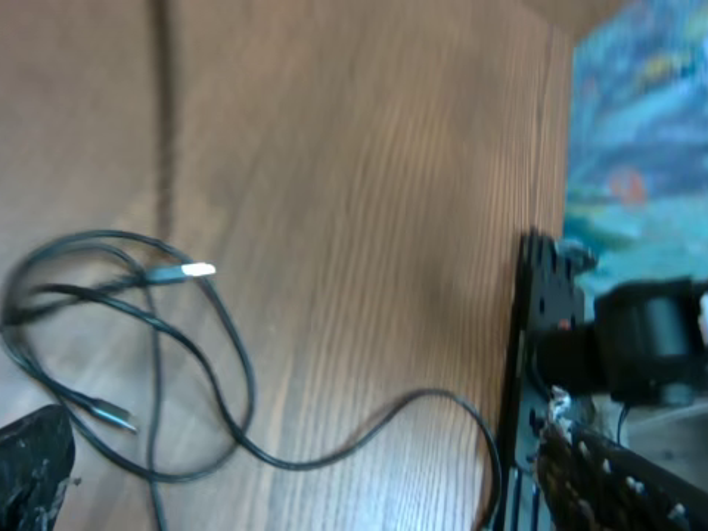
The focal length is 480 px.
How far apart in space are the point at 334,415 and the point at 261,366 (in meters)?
0.069

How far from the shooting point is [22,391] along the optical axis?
284 mm

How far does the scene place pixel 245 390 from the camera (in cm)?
35.0

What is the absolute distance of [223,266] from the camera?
0.375 m

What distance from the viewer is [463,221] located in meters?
0.514

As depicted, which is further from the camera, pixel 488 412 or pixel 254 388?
pixel 488 412

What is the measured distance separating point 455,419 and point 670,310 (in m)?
0.185

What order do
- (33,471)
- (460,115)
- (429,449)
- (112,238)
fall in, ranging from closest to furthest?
(33,471) < (112,238) < (429,449) < (460,115)

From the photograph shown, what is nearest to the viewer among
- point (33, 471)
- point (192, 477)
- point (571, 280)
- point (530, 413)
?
point (33, 471)

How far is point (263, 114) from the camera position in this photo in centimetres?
44.4

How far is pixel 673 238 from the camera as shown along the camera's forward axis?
3.659 ft

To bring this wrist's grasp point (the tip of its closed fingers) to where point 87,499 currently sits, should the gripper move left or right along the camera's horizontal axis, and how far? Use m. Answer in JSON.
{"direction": "left", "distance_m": 0.156}

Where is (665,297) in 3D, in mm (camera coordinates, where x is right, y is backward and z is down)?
(207, -336, 21)

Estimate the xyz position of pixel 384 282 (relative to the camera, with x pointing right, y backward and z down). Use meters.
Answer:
(0.026, -0.441, 0.015)

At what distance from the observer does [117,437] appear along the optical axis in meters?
0.300

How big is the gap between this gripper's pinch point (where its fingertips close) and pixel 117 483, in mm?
264

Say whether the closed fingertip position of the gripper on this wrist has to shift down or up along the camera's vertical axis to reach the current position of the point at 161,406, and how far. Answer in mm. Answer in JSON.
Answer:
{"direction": "down", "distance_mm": 63}

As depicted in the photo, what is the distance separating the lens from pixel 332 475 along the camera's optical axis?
14.12 inches

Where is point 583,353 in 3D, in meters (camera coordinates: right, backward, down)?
(0.177, -0.387, 0.068)

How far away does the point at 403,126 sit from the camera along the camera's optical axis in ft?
1.716

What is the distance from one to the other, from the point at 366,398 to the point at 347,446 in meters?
0.041

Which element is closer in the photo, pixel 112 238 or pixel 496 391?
pixel 112 238

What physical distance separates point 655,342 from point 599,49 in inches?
25.19

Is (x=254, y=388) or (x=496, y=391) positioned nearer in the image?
(x=254, y=388)

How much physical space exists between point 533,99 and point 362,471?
0.525 m

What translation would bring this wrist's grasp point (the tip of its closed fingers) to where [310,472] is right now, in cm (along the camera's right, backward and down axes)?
(-2.3, -25.7, 11.9)

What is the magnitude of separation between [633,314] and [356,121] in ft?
0.993
